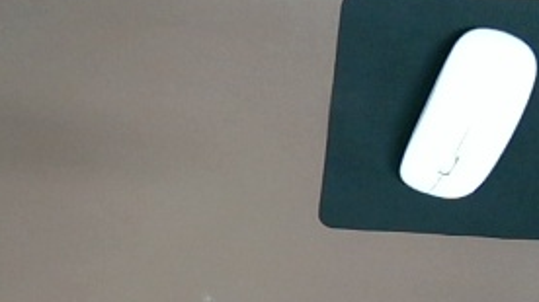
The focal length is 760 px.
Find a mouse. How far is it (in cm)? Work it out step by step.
Pixel: (479, 98)
Edges: (433, 195), (509, 33)
Size in pixels = √((509 − 433)² + (195 − 33)²) = 179 px
Physical size ≈ 11.1 cm
Distance from the camera = focal length × physical size ÷ size in pixels = 760 × 11.1 ÷ 179 = 47.1 cm
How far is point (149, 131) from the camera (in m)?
0.513
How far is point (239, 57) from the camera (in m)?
0.488
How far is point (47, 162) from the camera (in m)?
0.528
